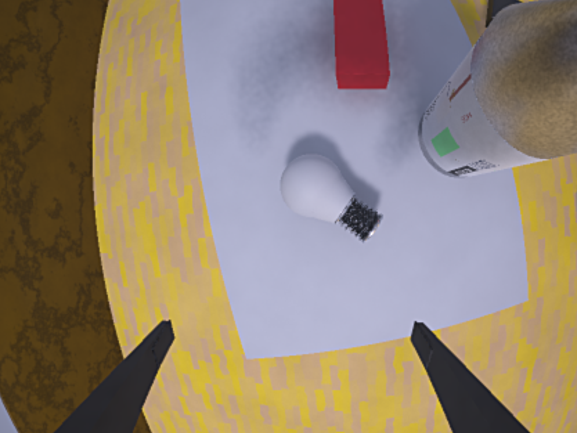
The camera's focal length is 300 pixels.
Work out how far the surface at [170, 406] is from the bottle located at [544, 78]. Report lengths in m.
Roughly 0.416 m in a straight line.
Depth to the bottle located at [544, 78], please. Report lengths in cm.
It's roughly 6.3 cm from the lens.
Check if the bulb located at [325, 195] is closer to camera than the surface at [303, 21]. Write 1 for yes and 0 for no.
1
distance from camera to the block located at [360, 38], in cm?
About 19.3 cm.
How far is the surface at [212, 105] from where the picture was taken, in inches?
10.0 in from the camera.
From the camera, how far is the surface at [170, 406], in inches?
11.3 in.
